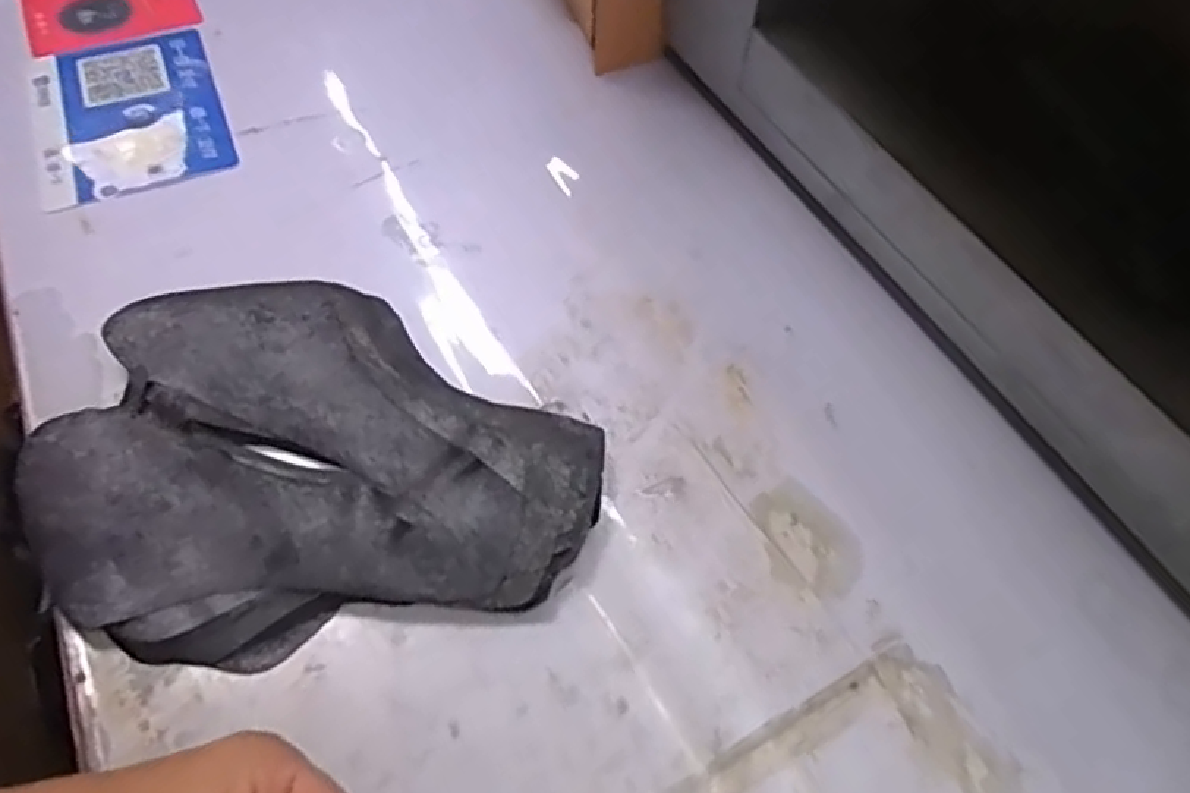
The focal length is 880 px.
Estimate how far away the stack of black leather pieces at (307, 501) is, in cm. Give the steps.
Edges: (32, 565), (601, 429)
Real size ≈ 28.8 cm
Size in pixels = √((601 - 32)² + (565 - 429)²) = 585 px
Distance from the camera = focal length · real size / size in pixels = 880 · 28.8 / 585 = 43.3 cm
